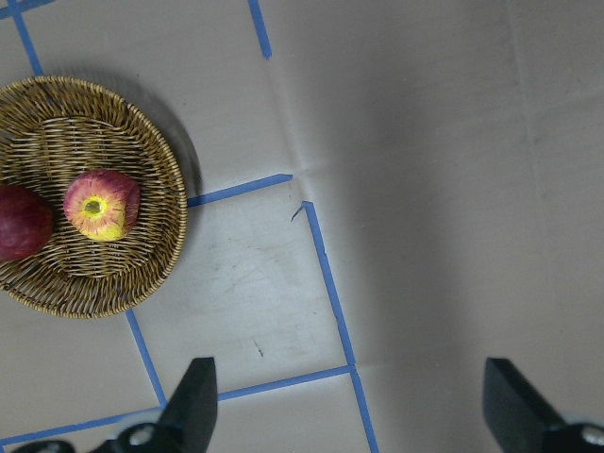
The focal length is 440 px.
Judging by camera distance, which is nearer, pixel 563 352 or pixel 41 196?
pixel 41 196

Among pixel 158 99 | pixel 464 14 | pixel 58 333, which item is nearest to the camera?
pixel 464 14

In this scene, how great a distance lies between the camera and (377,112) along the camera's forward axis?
0.448 m

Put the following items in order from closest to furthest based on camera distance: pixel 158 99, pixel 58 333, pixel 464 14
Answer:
pixel 464 14 < pixel 158 99 < pixel 58 333

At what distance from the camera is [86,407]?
21.52 inches

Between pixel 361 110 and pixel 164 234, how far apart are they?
0.245m

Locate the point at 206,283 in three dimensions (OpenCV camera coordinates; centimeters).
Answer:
(-11.8, 6.5, 50.1)

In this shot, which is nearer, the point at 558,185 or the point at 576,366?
the point at 558,185

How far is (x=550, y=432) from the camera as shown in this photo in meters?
0.102

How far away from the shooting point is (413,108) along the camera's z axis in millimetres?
446

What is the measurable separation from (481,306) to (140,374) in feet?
1.350

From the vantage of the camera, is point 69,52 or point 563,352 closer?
point 69,52

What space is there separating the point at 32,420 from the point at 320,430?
36.3 cm

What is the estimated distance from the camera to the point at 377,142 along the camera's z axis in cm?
45.6

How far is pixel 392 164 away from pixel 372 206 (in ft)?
0.159

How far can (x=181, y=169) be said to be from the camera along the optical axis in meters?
0.469

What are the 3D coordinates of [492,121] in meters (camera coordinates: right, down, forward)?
(0.184, -0.107, 0.447)

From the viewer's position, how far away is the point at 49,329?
0.521 metres

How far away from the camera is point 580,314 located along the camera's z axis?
1.645ft

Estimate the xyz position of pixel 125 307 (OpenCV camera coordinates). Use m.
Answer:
(-0.195, 0.086, 0.467)

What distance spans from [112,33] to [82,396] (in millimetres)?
425

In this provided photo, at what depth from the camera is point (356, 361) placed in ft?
1.708

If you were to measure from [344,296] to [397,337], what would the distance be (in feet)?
0.263
